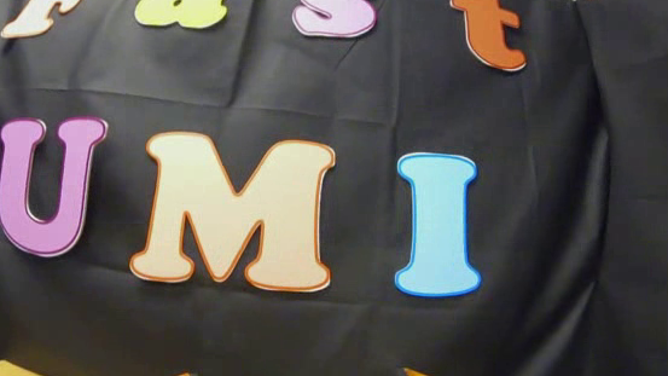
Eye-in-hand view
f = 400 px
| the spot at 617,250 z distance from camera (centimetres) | 69.4 |
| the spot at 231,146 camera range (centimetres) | 69.5 |
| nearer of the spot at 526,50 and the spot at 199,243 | spot at 199,243 |
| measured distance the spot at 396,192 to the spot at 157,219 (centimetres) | 44.5 |
